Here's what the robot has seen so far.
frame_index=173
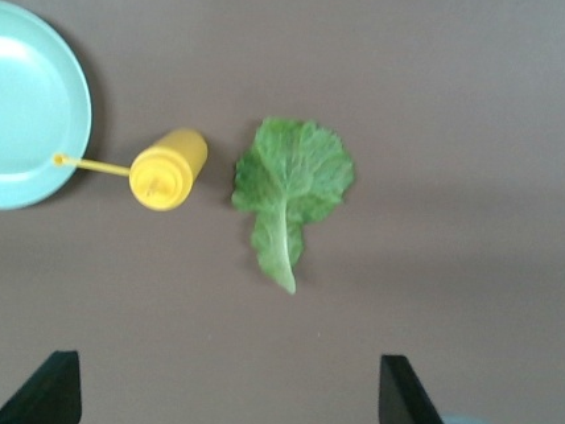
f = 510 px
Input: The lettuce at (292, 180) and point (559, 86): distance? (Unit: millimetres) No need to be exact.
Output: around 286 millimetres
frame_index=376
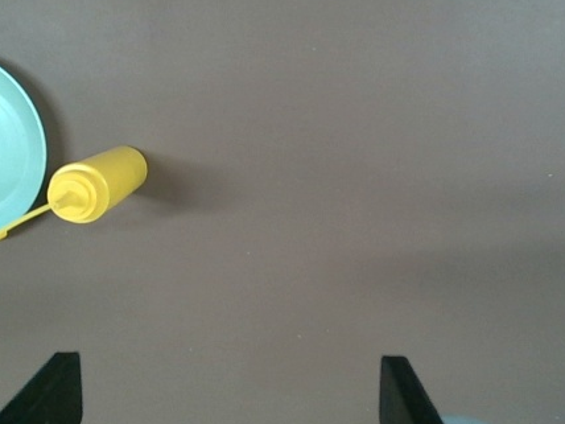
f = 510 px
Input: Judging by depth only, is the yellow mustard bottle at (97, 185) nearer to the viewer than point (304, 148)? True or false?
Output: true
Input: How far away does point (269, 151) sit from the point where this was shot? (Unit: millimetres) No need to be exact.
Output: around 523 millimetres
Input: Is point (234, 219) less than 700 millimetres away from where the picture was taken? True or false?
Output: true
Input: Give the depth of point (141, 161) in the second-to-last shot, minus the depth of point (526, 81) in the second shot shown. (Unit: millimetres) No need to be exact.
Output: -140 millimetres
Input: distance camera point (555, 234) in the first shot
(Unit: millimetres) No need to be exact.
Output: around 556 millimetres
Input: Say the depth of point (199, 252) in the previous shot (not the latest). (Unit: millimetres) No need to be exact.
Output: around 548 millimetres
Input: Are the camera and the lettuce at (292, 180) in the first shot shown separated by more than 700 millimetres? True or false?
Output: false
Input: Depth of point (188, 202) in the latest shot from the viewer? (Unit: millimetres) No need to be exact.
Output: around 535 millimetres
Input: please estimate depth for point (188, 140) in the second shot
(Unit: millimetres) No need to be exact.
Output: around 520 millimetres
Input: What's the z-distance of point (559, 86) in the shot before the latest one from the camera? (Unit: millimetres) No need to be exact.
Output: around 514 millimetres
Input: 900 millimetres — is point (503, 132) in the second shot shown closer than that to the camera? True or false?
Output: true
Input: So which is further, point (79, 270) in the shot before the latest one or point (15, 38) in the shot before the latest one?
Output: point (79, 270) in the shot before the latest one
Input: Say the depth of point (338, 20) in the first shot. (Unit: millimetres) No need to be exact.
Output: around 488 millimetres
